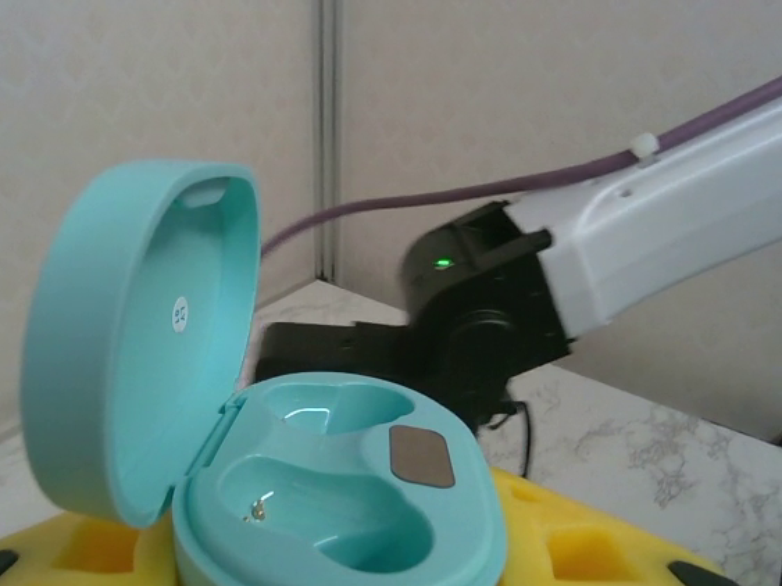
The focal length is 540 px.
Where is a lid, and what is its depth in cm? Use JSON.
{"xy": [136, 346], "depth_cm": 6.7}
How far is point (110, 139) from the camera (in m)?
0.622
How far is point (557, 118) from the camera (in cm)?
69.3
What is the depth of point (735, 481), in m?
0.569
